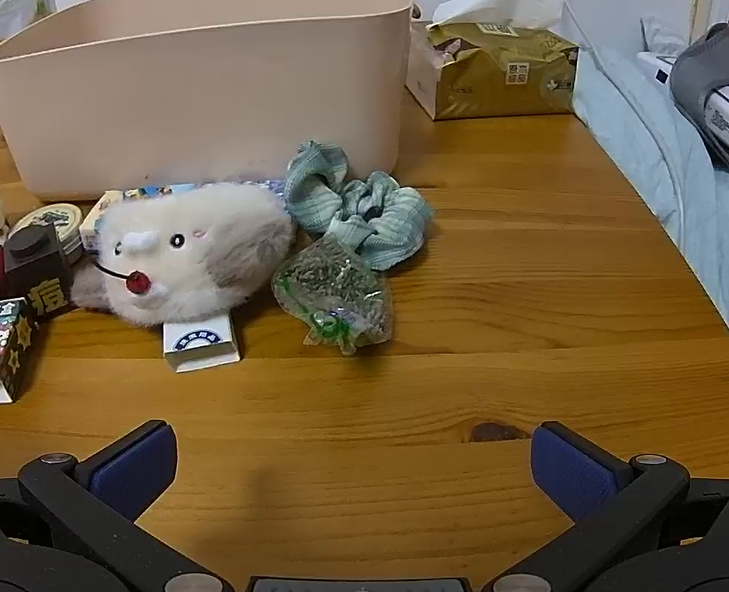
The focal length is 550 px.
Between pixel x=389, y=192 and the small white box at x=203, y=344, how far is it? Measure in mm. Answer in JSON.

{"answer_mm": 141}

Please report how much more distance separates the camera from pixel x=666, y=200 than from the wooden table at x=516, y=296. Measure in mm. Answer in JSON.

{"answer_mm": 155}

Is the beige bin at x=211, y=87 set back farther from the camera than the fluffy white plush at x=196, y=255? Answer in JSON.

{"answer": true}

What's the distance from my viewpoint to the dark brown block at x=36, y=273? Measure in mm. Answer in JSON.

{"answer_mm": 252}

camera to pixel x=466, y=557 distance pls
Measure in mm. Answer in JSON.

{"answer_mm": 177}

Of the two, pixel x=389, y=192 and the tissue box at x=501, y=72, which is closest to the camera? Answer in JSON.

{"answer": "pixel x=389, y=192"}

